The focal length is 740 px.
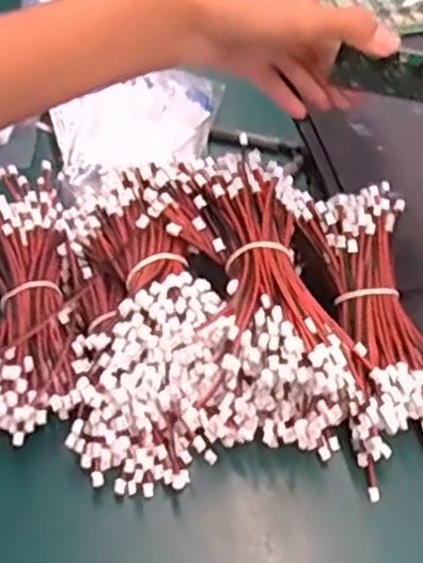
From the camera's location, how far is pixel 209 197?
1.490 ft

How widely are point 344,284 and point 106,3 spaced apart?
0.215 meters

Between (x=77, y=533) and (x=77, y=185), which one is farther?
(x=77, y=185)

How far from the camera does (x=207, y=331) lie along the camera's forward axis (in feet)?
1.345

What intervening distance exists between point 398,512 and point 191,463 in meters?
0.124

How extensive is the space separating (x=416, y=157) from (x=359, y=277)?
145 millimetres

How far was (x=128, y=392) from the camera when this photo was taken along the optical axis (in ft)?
1.339

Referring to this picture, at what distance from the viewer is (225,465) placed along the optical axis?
0.443m

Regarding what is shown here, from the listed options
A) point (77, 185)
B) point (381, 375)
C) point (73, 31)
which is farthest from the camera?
point (77, 185)

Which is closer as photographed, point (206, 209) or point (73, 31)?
point (73, 31)

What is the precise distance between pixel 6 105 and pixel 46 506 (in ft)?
0.731

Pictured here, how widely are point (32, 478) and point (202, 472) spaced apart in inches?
3.84

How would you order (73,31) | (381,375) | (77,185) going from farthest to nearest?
(77,185) → (381,375) → (73,31)

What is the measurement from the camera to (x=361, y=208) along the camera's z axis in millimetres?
456

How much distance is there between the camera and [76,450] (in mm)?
432

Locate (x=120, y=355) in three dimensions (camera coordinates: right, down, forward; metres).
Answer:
(-0.049, 0.040, 0.409)

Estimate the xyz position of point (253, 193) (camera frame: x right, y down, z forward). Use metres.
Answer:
(0.026, -0.054, 0.448)

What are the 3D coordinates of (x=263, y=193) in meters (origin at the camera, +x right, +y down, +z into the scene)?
(0.032, -0.053, 0.444)

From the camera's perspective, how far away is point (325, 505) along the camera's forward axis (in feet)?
1.415

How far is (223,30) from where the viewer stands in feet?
1.195

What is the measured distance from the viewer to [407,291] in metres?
0.486

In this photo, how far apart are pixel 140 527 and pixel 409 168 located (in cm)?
31.3
